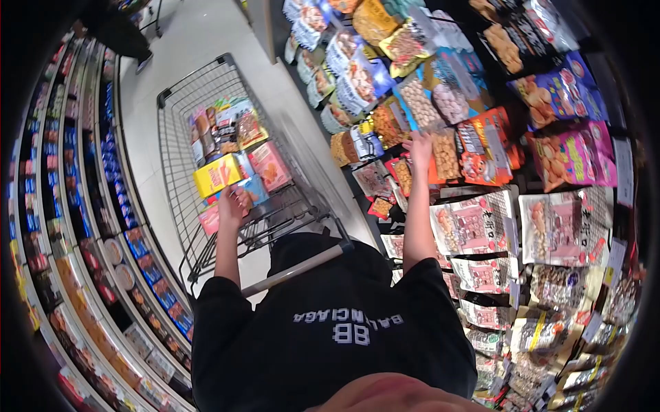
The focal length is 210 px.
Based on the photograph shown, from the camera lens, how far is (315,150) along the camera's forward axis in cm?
135.3

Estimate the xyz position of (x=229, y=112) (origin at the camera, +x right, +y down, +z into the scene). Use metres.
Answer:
(-0.428, -0.440, 0.757)

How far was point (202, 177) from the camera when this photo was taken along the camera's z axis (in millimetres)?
760

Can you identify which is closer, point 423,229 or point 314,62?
point 423,229

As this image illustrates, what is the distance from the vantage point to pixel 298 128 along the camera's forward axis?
1339mm

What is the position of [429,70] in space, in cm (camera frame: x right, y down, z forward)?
(24.9, -36.0, 38.9)

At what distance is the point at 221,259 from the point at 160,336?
120.9 centimetres

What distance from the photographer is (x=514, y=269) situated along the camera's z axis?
42.0 cm

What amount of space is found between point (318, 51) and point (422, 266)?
1138 mm

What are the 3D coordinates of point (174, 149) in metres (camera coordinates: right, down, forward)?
(-0.609, -0.260, 0.636)

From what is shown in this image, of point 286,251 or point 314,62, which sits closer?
point 286,251

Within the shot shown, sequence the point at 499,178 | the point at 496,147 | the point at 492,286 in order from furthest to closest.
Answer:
the point at 492,286 → the point at 499,178 → the point at 496,147

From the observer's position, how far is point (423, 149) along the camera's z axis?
1.472ft

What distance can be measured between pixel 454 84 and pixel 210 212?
35.66 inches

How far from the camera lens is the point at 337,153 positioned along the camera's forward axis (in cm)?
117.2

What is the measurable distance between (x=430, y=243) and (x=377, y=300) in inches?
6.89

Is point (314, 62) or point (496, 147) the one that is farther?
point (314, 62)

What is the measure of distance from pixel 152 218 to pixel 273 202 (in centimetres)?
121.0

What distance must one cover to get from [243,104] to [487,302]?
1.290m

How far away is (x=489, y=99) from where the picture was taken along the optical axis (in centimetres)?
35.3

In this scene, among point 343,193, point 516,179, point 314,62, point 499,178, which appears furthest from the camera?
point 343,193

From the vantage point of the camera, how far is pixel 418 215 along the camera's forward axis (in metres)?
0.438

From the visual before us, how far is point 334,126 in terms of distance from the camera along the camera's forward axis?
114.6 centimetres
